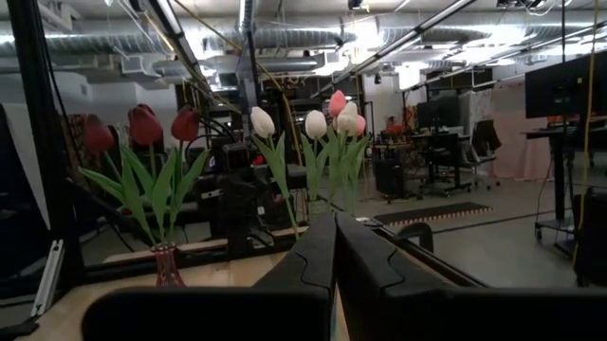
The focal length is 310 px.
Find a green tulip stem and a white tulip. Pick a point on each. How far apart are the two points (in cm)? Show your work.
Green tulip stem: pixel (153, 159), depth ≈ 37.1 cm
White tulip: pixel (315, 118), depth ≈ 48.7 cm
Difference across the image ≈ 21.1 cm
Depth difference = 48.7 - 37.1 = 11.6 cm
Total distance = sqrt(difference across the image^2 + depth difference^2) = sqrt(21.1^2 + 11.6^2) = 24.1 cm
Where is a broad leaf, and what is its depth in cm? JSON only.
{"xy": [112, 188], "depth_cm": 40.0}
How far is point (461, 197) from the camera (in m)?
4.312
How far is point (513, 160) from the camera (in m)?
4.734
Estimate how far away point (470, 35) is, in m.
4.934
